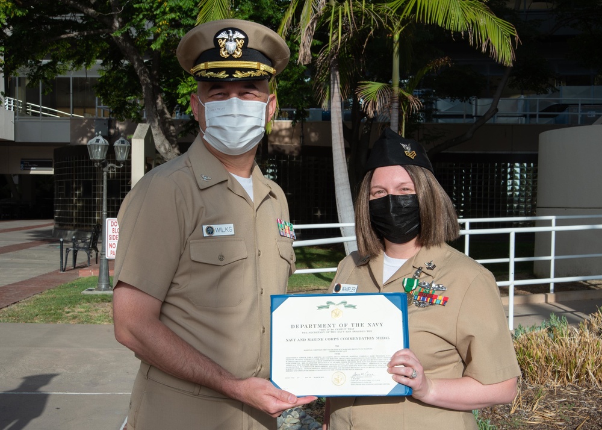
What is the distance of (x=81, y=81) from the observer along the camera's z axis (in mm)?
35562

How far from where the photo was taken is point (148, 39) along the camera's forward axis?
18.3 m

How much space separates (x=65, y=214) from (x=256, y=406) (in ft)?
79.1

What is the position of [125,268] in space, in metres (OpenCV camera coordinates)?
(-0.59, 0.18, 1.94)

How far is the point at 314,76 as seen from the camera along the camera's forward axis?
13.1 metres

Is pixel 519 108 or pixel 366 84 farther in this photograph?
pixel 519 108

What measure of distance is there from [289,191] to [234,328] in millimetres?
20235

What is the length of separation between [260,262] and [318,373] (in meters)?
0.53

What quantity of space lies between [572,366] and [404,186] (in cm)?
341

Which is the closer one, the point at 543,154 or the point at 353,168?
the point at 543,154

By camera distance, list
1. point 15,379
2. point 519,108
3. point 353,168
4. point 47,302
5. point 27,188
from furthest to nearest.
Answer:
point 27,188 → point 519,108 → point 353,168 → point 47,302 → point 15,379

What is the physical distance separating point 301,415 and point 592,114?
21232 millimetres

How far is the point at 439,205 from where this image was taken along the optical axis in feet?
7.54

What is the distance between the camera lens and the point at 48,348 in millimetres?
7141

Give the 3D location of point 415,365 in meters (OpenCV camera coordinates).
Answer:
(0.38, 0.50, 1.92)

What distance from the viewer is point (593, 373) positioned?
484cm

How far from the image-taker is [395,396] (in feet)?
6.98

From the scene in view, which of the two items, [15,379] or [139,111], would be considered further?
[139,111]

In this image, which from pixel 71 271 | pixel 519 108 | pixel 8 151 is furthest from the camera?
pixel 8 151

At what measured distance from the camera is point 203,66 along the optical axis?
2324 mm

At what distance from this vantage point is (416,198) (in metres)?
2.31

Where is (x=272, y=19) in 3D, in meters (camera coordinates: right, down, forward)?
(-0.70, -4.76, 14.00)

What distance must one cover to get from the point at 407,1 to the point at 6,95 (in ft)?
97.5
